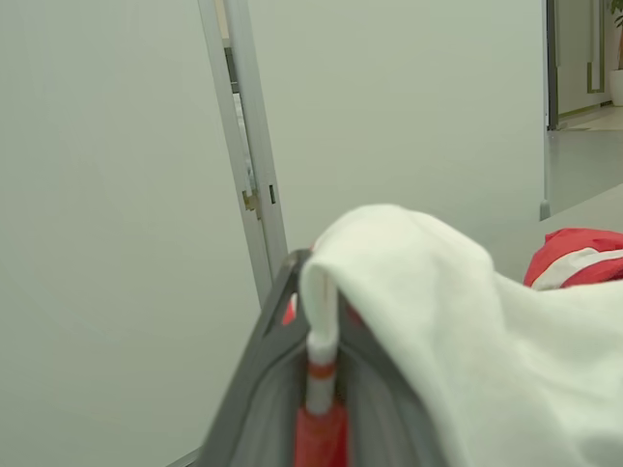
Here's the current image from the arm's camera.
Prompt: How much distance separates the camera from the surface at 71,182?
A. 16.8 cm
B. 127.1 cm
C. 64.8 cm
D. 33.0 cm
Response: C

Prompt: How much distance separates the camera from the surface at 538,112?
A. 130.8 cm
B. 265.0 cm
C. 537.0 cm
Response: A

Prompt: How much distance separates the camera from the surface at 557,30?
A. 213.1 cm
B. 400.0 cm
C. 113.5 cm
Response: B

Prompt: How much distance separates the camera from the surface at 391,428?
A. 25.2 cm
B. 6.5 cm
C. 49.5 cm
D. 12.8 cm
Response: B

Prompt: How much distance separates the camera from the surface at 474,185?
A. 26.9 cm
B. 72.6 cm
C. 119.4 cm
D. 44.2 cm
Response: C

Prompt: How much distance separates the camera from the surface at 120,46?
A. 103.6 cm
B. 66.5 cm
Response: B

